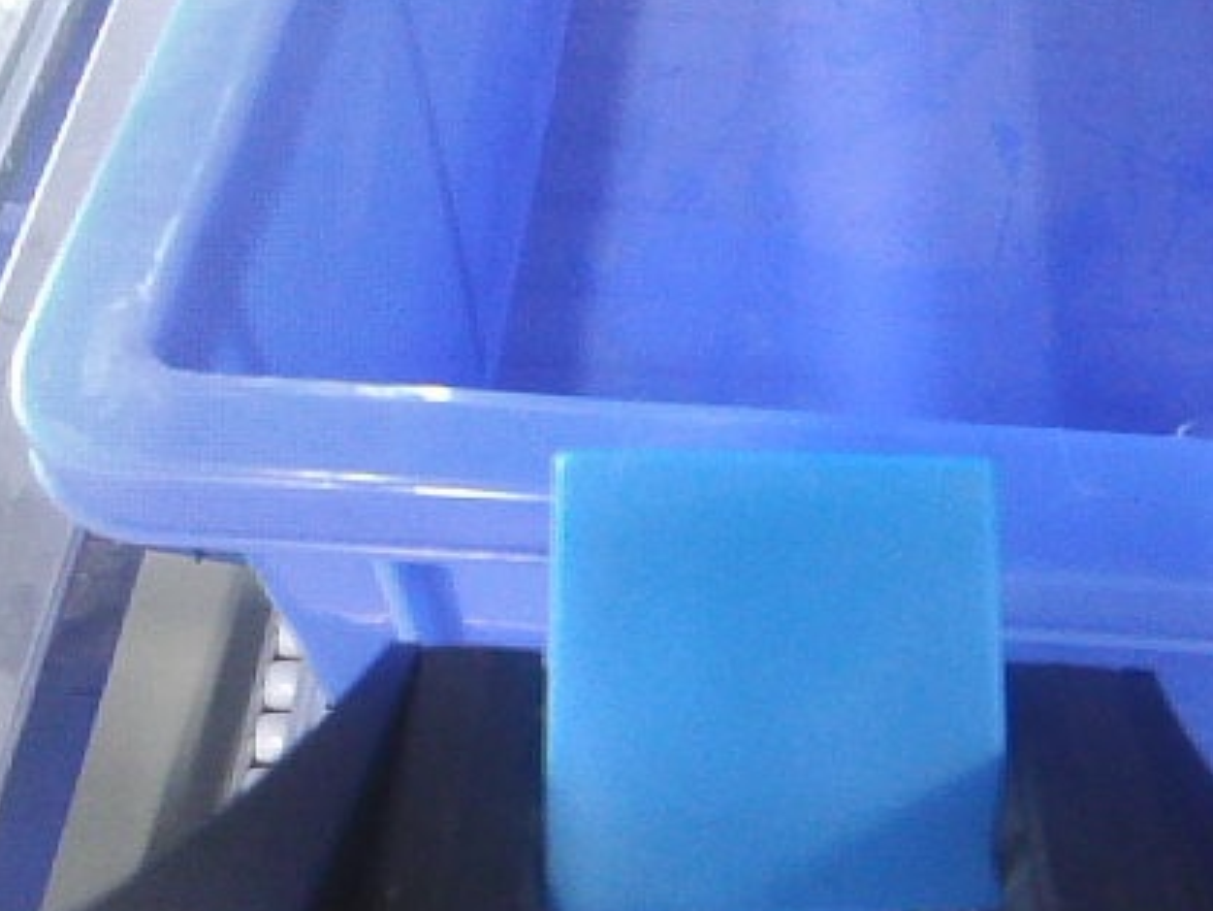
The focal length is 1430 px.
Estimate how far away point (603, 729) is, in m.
0.10
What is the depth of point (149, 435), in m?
0.18
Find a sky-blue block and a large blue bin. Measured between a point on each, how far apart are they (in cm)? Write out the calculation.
Sky-blue block: pixel (775, 679), depth ≈ 10.4 cm
Large blue bin: pixel (1054, 519), depth ≈ 17.6 cm
Offset in the image plane ≈ 3.8 cm
Depth offset = 17.6 - 10.4 = 7.2 cm
Straight-line distance = sqrt(offset in the image plane^2 + depth offset^2) = sqrt(3.8^2 + 7.2^2) = 8.1 cm
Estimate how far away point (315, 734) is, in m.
0.10
